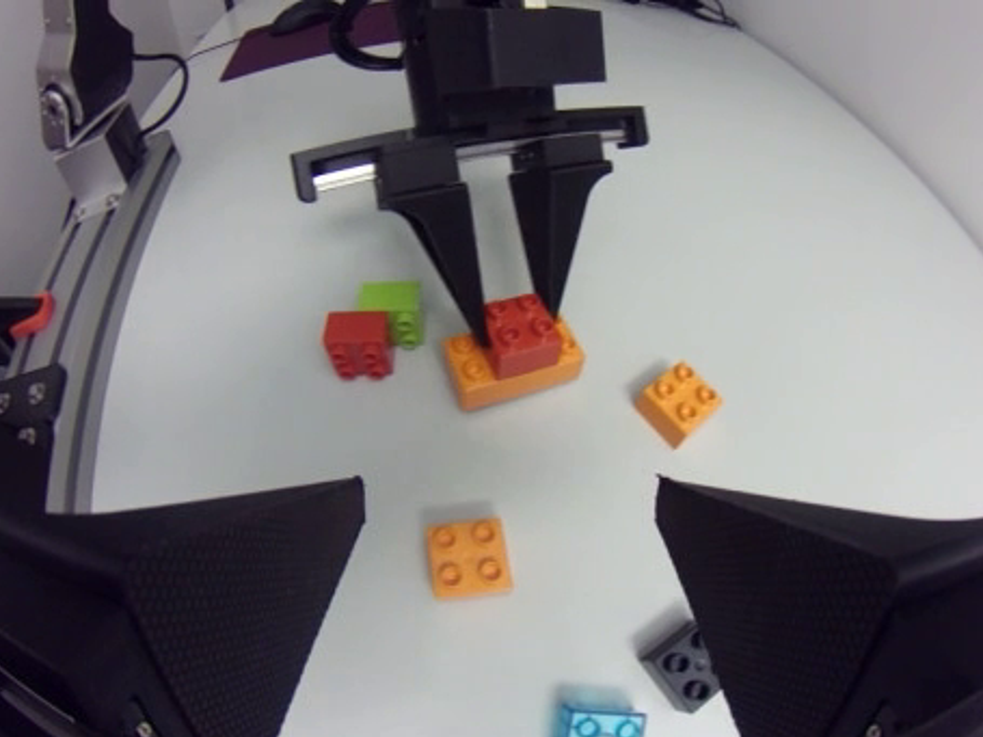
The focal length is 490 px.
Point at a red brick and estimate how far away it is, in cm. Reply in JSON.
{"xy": [523, 336], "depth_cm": 21.9}
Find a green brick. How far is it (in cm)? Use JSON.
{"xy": [389, 295], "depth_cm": 24.2}
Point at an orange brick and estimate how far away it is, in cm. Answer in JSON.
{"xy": [465, 547], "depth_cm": 18.9}
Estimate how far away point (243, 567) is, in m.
0.060
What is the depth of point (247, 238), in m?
0.308
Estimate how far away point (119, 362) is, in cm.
24.6
